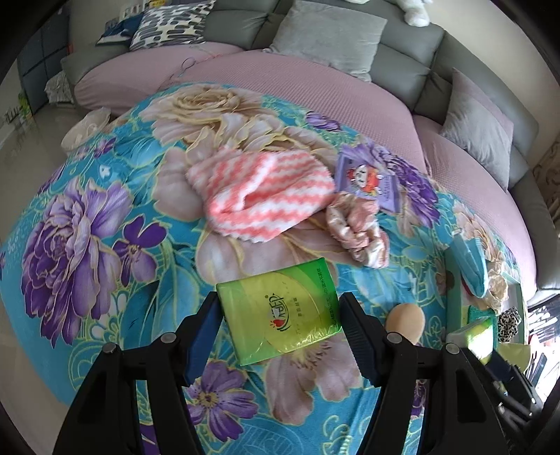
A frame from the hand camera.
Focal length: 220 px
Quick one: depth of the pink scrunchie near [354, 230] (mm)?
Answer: The camera is separated from the pink scrunchie near [354, 230] by 213 mm.
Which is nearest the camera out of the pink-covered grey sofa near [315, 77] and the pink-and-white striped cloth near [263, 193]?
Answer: Comparing how far the pink-covered grey sofa near [315, 77] and the pink-and-white striped cloth near [263, 193] are from the camera, the nearer is the pink-and-white striped cloth.
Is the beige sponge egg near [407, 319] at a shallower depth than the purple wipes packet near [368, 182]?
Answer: Yes
